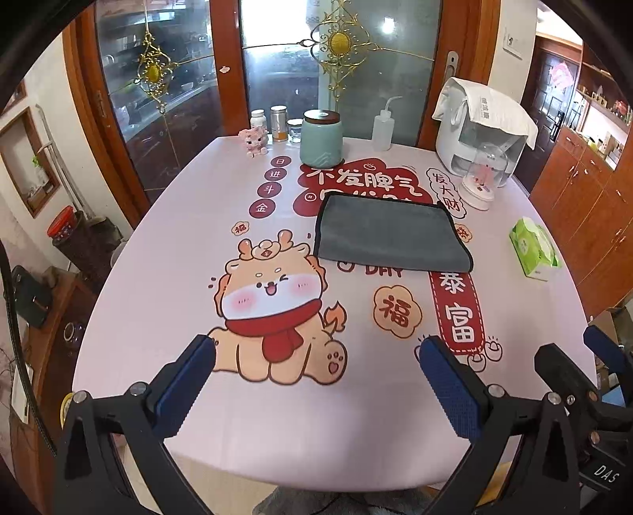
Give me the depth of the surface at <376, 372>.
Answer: 30.4cm
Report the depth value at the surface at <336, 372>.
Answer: 30.5cm
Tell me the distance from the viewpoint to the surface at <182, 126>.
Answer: 79.7cm
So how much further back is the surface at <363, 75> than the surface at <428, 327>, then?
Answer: 23.8cm
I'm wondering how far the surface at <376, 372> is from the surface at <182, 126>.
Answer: 110.5cm
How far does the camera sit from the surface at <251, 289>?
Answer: 37.9cm
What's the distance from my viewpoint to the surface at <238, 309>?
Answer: 35.8cm
